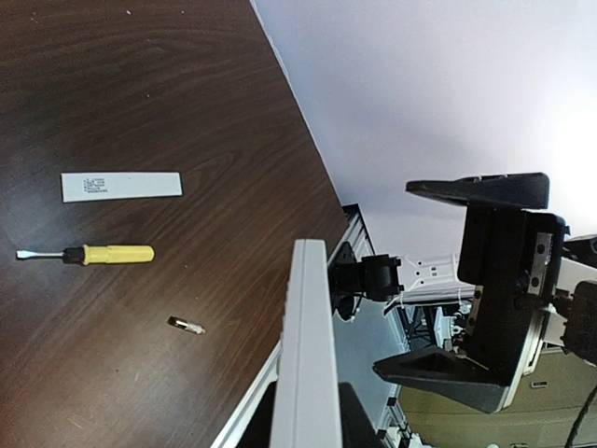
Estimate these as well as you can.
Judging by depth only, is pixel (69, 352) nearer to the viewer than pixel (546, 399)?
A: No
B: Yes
B
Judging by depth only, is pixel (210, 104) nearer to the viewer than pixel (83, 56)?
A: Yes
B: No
B
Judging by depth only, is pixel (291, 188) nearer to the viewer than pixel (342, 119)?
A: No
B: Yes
B
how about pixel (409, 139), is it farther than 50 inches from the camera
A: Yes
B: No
B
